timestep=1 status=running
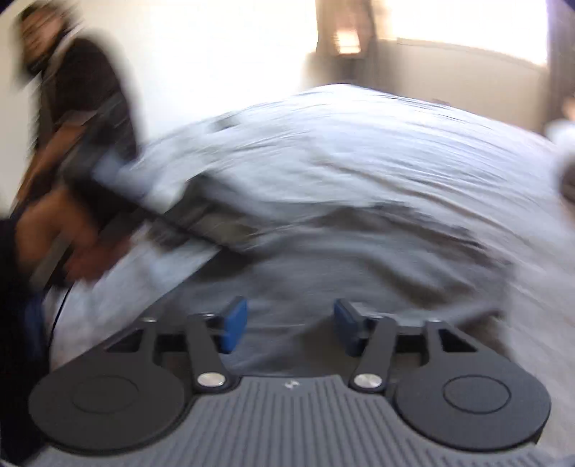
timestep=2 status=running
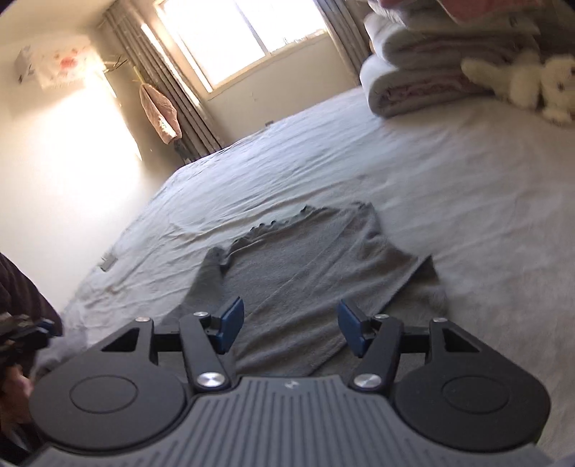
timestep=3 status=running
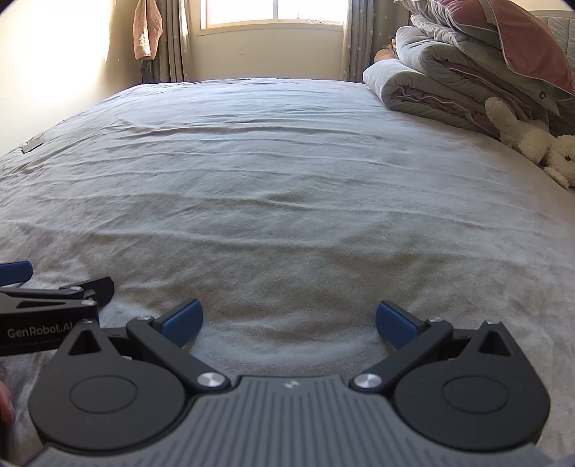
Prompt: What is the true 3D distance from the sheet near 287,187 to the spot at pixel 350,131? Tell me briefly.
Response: That's roughly 0.8 feet.

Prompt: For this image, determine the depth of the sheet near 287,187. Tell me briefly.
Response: It's 0.8 feet away.

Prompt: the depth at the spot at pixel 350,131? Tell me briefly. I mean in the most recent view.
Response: Around 1.3 feet.

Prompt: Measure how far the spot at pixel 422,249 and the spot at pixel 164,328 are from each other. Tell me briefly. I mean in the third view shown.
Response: They're about 0.6 feet apart.

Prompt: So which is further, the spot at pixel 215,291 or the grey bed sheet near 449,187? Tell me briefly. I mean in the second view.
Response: I'd go with the spot at pixel 215,291.

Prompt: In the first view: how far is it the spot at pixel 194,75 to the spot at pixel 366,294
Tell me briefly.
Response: That's roughly 6.2 feet.

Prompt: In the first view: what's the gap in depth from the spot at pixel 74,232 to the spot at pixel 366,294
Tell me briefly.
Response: It's 0.3 feet farther away.

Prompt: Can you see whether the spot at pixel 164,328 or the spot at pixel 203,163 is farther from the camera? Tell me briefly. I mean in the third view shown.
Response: The farther one is the spot at pixel 203,163.

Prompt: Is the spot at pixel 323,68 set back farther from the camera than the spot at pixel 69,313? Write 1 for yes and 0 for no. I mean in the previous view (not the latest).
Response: 1

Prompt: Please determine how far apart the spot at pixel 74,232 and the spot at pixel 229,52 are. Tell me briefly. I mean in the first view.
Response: Just about 6.5 feet.

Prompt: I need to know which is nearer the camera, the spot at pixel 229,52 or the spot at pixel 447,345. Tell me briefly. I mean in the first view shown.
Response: The spot at pixel 447,345 is closer.

